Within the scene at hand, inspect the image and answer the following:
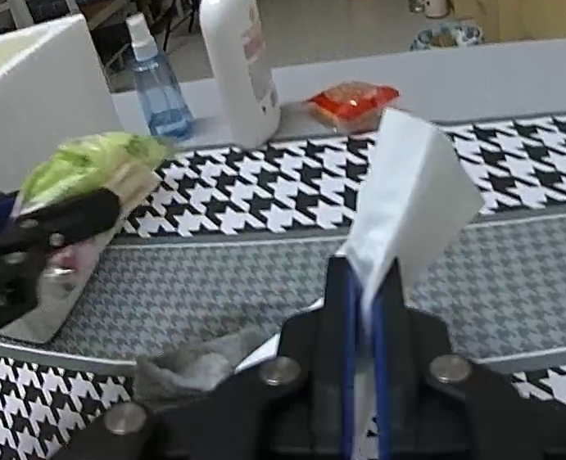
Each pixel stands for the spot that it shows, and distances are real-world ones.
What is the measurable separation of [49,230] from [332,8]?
3181 millimetres

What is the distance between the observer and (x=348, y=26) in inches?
105.67

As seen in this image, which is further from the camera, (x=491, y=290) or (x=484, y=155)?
(x=484, y=155)

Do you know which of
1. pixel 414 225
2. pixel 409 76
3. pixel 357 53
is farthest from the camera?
pixel 357 53

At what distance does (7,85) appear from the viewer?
26.5cm

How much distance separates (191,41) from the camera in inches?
120.12

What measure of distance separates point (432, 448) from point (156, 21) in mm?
3738

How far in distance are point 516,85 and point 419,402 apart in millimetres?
434

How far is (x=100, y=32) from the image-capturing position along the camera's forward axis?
3009mm

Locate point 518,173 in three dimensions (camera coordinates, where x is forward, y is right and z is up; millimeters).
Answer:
(334, 169, 37)

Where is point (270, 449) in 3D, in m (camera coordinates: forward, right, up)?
(0.072, -0.003, -0.034)

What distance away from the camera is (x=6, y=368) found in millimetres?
302

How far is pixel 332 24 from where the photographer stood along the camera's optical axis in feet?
9.063

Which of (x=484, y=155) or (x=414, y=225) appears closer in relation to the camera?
(x=414, y=225)

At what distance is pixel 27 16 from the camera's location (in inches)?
64.56

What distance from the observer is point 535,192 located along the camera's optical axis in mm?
315

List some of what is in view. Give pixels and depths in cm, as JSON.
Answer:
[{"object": "white tissue", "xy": [411, 195], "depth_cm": 11.5}]

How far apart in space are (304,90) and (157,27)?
325.8 cm
